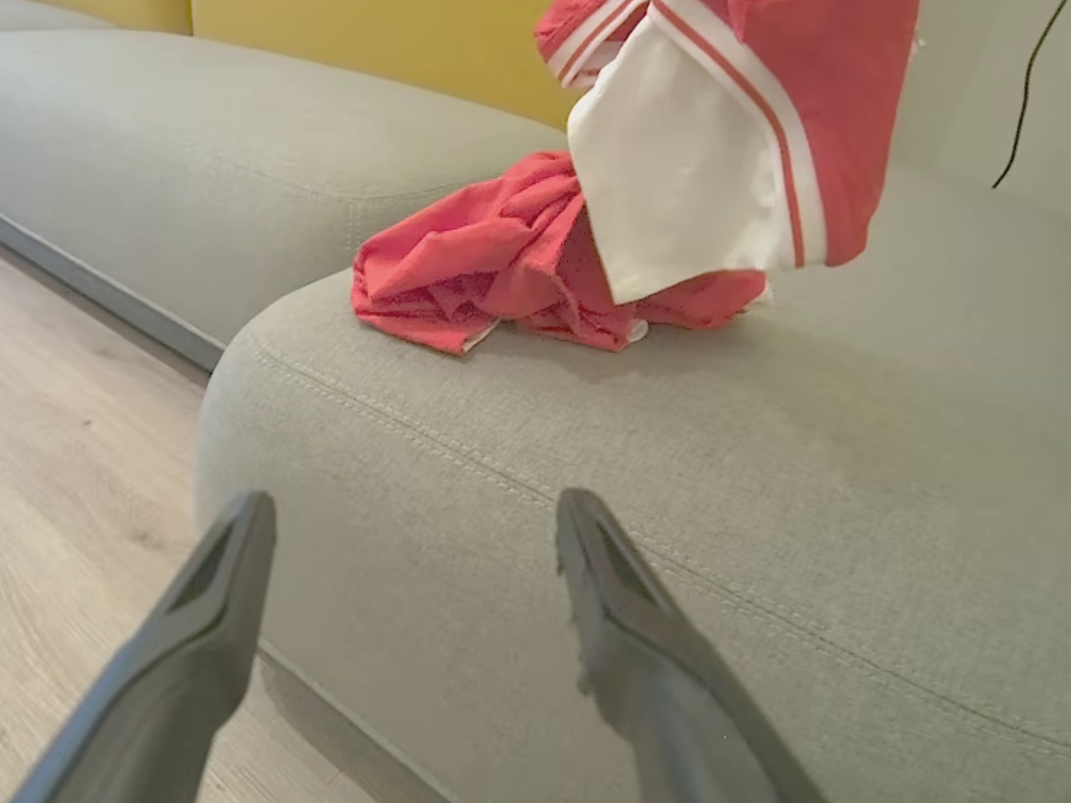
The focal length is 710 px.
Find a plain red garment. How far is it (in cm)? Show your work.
Location: (487, 262)
Edge pixels: (556, 151), (559, 337)
Size in the image = √((559 − 556)² + (337 − 151)²) = 186 px
Real size ≈ 10.2 cm
Depth = focal length × real size ÷ size in the image = 710 × 10.2 ÷ 186 = 38.9 cm
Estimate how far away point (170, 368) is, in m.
1.05
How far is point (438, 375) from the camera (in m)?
0.40
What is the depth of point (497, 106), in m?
1.14
